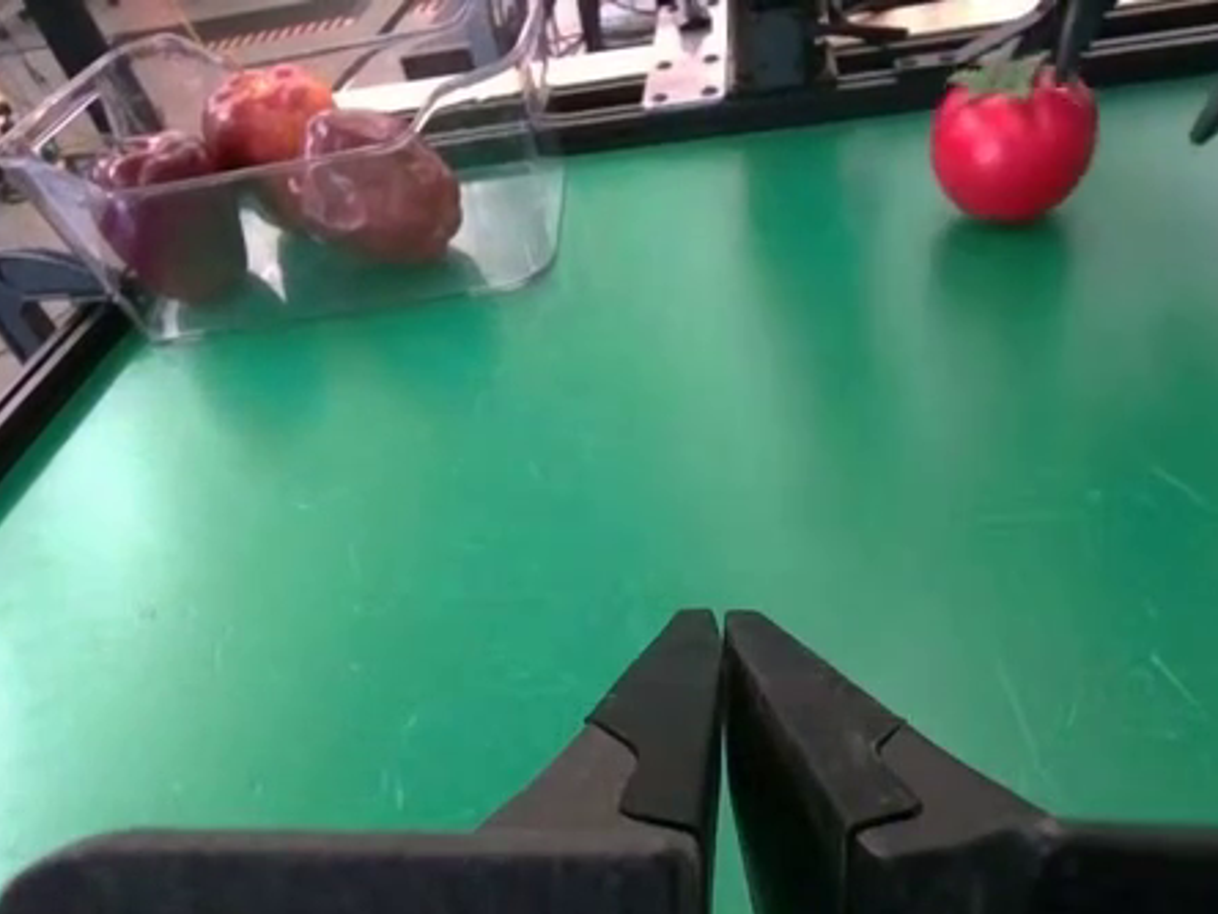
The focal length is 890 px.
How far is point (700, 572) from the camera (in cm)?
29.6
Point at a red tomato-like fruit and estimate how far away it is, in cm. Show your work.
Pixel: (1013, 124)
Edges: (931, 142), (1095, 142)
Apparent span = 1095 - 931 = 164 px
True span ≈ 6.8 cm
Depth = focal length × true span / apparent span = 890 × 6.8 / 164 = 36.9 cm
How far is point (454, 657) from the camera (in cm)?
28.8
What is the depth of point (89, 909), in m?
0.035
